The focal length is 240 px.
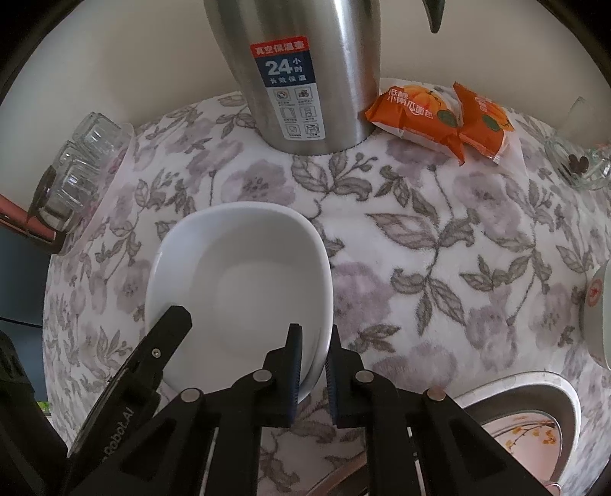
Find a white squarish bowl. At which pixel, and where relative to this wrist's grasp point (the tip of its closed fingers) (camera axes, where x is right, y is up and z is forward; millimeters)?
[244, 282], offset (-48, 26, 38)

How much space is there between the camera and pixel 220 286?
0.16 m

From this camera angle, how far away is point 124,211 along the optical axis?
0.23m

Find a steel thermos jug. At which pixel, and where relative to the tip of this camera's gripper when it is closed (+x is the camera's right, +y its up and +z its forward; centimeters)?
(306, 76), offset (-0.3, 16.1, -1.5)

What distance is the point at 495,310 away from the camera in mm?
139

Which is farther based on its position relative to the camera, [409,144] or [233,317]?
[409,144]

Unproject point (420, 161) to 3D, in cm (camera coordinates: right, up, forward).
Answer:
(9.9, 9.6, 17.7)

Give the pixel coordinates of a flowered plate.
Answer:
(527,431)

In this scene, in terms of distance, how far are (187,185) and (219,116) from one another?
110 millimetres

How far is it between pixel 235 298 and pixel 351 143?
6.44 inches

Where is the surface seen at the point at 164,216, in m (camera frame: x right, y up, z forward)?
(-0.153, 0.056, 0.209)

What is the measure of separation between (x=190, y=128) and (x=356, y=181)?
9.35 inches

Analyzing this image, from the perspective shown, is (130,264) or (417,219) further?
(130,264)

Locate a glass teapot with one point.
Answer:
(76, 172)

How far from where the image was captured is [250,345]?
15.3cm

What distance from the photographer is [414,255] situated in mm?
160

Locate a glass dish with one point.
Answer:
(577, 164)

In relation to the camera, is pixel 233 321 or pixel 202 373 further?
pixel 233 321

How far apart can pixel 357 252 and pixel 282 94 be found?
0.13 meters

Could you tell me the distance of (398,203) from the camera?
171 millimetres

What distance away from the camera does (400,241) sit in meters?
0.16

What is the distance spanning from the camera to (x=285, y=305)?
15.9 cm
